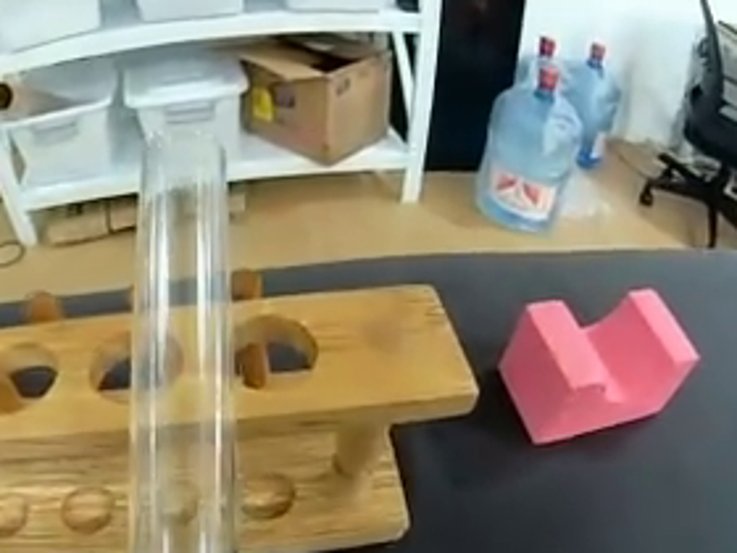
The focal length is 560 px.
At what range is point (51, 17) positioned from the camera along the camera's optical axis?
3.375 feet

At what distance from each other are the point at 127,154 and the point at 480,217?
3.387 feet

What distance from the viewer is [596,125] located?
191.1 centimetres

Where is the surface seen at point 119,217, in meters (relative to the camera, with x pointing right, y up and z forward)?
(-0.679, 0.183, 1.444)

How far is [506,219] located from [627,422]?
147.3 cm

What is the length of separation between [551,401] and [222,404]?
5.75 inches

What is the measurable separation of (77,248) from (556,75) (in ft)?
4.756

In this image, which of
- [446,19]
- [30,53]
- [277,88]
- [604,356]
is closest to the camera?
[604,356]

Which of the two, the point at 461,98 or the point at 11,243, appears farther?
the point at 461,98

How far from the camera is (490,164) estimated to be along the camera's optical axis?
1.629m

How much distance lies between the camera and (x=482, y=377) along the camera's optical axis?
0.237m

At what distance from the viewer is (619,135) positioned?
2.358 metres

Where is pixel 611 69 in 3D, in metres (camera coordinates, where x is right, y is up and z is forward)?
(1.092, 0.904, 2.121)

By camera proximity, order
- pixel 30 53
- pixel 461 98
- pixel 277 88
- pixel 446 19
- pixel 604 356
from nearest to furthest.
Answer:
pixel 604 356 < pixel 30 53 < pixel 277 88 < pixel 446 19 < pixel 461 98

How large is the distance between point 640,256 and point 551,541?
215 millimetres

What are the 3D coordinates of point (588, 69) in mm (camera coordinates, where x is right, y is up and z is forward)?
(836, 761, 1823)

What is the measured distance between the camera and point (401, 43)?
60.28 inches

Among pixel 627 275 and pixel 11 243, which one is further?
pixel 11 243

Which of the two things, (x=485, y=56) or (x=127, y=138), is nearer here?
(x=127, y=138)

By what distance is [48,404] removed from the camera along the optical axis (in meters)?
0.102

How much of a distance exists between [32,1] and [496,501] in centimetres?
130.4

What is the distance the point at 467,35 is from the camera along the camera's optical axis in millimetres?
1543

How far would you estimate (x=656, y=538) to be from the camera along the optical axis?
191 mm
